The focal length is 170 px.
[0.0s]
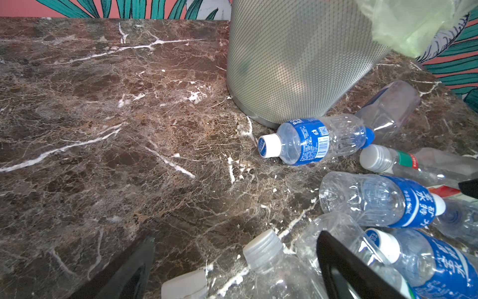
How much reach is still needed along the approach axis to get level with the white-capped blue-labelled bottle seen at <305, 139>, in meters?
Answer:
0.138 m along the approach axis.
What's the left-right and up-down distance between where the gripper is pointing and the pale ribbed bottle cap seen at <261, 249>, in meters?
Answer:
The offset is 0.027 m to the right and 0.070 m down.
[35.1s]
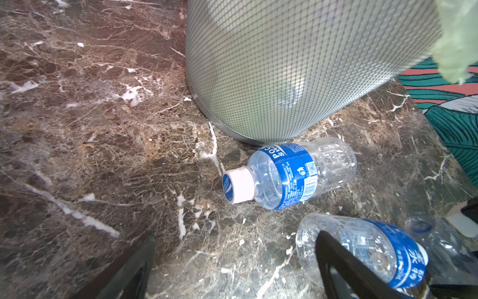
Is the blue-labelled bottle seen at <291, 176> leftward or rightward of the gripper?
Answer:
Going by the photo, right.
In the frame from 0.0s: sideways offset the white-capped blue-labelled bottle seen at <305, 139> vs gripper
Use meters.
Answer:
Should be 0.096 m to the right.
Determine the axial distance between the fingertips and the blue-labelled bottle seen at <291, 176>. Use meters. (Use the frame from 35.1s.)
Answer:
It's 0.066 m.
